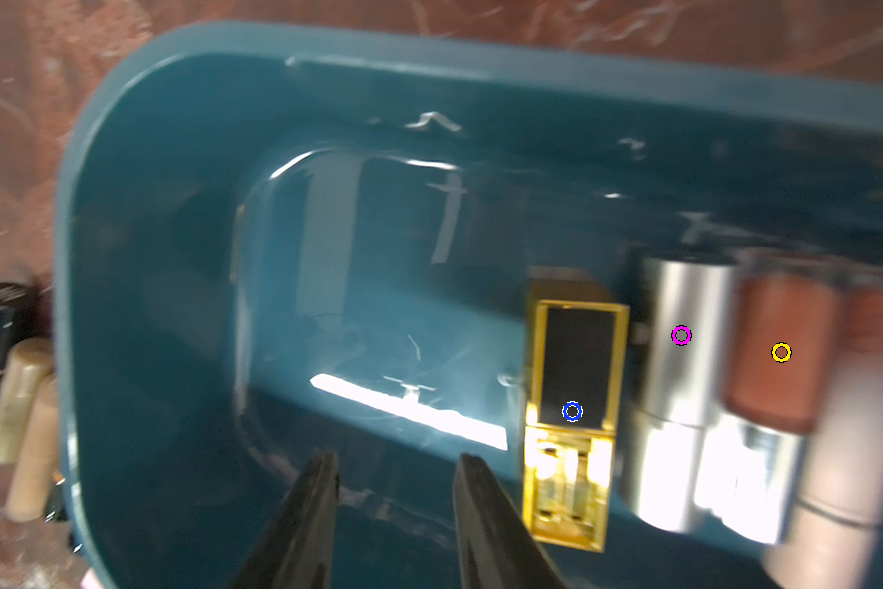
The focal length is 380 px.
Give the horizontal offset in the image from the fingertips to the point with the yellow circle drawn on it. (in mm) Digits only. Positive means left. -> -102
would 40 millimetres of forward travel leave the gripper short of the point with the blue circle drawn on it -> no
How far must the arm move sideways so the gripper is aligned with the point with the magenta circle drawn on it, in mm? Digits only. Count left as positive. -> -78
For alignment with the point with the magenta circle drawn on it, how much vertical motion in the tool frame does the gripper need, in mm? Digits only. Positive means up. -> 23
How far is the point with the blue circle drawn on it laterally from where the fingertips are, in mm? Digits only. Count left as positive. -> -53
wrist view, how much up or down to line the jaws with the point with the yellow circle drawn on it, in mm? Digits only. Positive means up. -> 22
